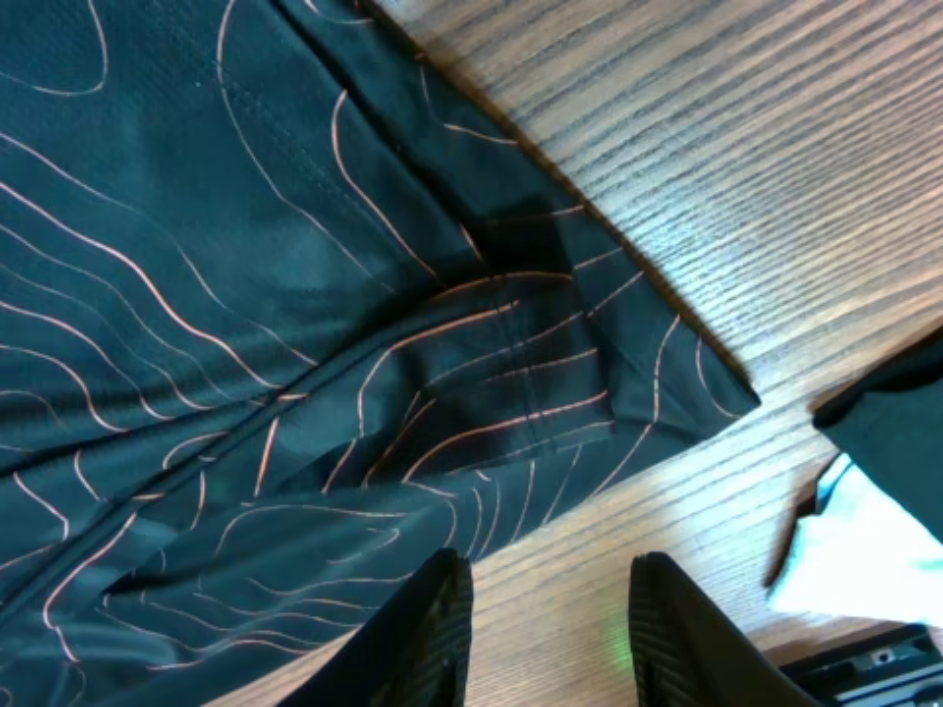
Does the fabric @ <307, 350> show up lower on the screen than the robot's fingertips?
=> No.
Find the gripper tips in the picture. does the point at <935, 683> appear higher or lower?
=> Lower.
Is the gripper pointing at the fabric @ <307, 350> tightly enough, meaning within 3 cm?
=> No.
